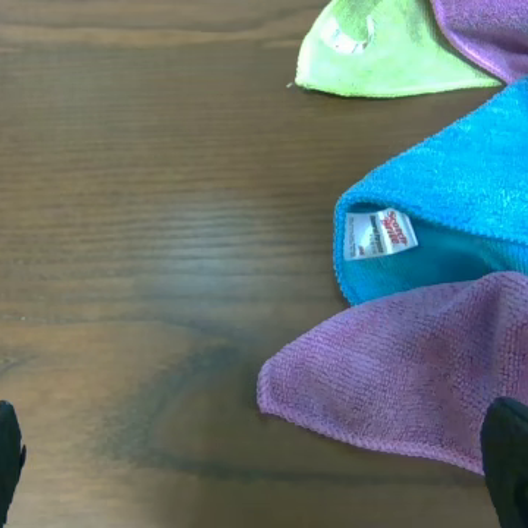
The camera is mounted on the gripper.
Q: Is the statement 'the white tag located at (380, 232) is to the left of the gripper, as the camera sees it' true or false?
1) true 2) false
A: 2
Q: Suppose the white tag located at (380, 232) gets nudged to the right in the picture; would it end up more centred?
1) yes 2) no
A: 2
